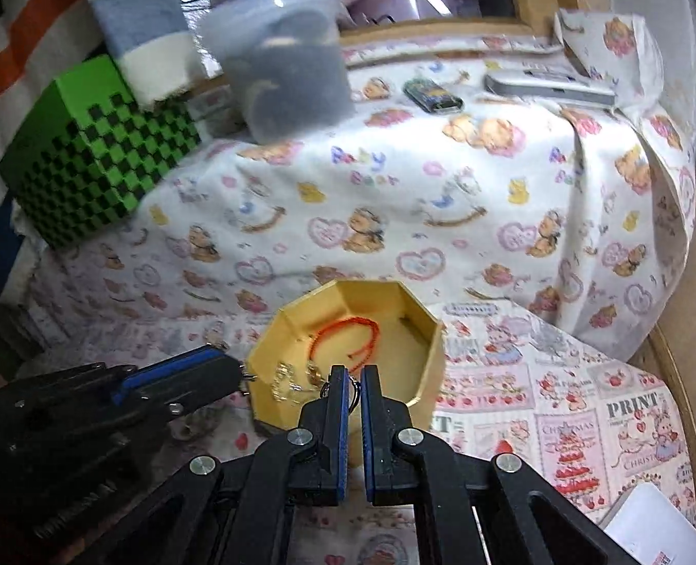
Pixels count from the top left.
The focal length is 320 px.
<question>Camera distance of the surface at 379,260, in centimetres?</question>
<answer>23.2 cm</answer>
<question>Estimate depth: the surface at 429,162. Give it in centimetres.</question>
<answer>16.5 cm</answer>
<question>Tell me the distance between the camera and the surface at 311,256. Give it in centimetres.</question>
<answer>23.6 cm</answer>
